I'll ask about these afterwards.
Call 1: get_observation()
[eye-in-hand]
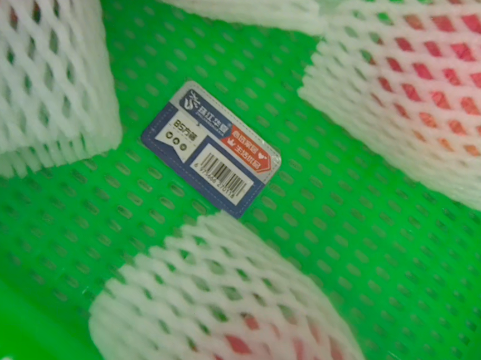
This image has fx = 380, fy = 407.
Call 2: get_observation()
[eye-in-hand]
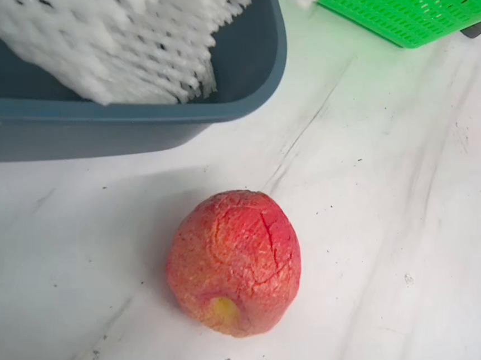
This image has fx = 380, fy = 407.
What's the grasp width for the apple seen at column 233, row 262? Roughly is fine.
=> Roughly 5 centimeters.
